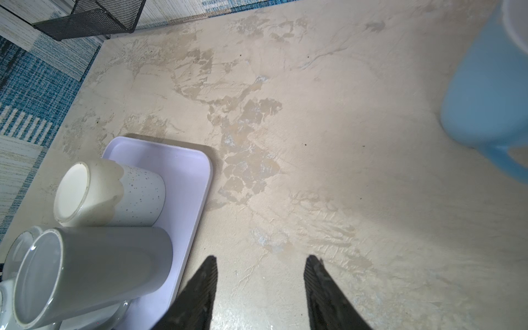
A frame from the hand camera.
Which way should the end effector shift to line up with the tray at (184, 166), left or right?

left

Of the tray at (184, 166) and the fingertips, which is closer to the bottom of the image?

the fingertips

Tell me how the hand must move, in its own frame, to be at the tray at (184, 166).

left by 11.6 cm, down by 4.8 cm, forward by 19.5 cm

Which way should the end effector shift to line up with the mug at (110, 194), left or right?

left

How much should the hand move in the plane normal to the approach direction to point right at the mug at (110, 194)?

left by 17.5 cm, down by 4.3 cm

